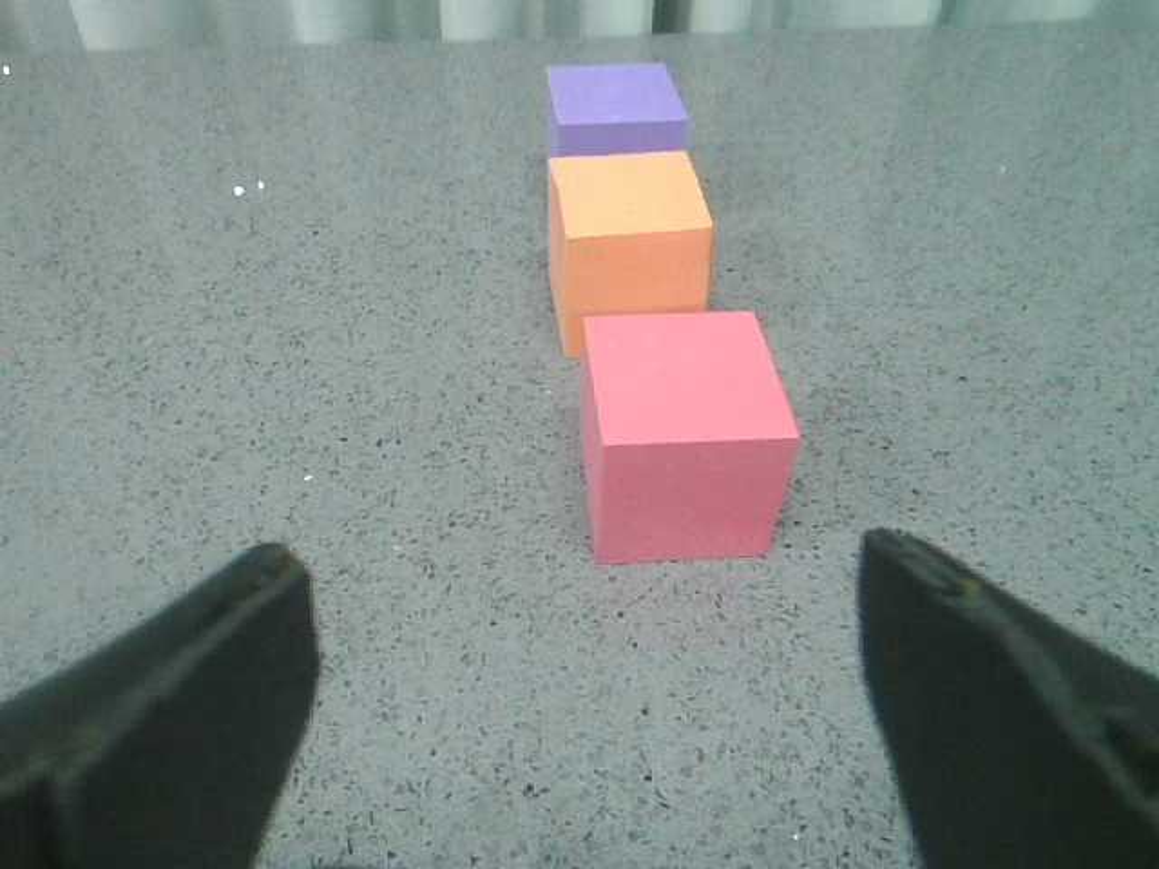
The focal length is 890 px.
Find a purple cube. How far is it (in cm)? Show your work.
Pixel: (605, 107)
Opposite edges: (550, 111), (684, 107)
Apparent size = √((684 − 550)² + (111 − 107)²) = 134 px
True size ≈ 6.3 cm
Depth = focal length × true size ÷ apparent size = 890 × 6.3 ÷ 134 = 41.8 cm
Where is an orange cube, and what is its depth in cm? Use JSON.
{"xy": [629, 252], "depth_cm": 34.2}
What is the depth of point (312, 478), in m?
0.325
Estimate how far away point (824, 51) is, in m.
0.607
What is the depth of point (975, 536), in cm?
31.4
